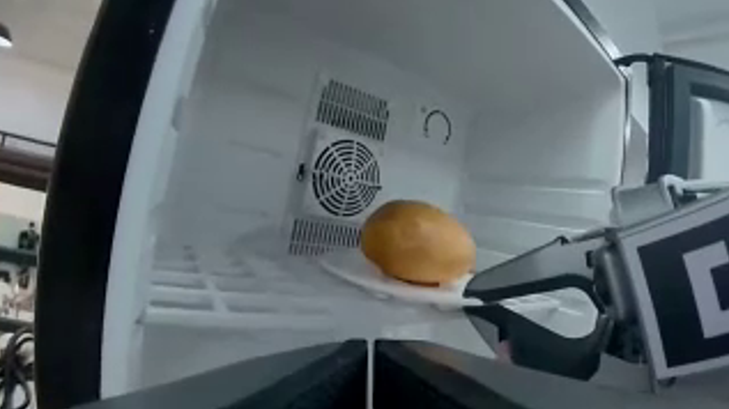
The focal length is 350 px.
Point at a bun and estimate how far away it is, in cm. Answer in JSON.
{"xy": [419, 244], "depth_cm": 25.6}
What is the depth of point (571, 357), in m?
0.167
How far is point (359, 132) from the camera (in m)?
0.380
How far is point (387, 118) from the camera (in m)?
0.401
